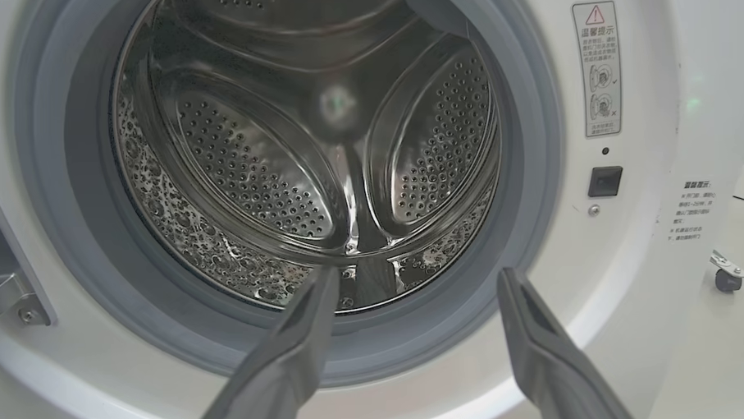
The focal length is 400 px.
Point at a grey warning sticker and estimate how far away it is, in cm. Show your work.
Pixel: (593, 13)
Opposite edges: (593, 1), (606, 134)
Size in the image = sqrt((606 - 593)^2 + (134 - 1)^2) = 134 px
True size: about 6.7 cm
Depth = focal length * true size / size in the image = 400 * 6.7 / 134 = 20.0 cm
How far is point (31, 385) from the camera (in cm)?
24.2
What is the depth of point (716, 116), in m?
0.210
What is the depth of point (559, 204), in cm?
24.3
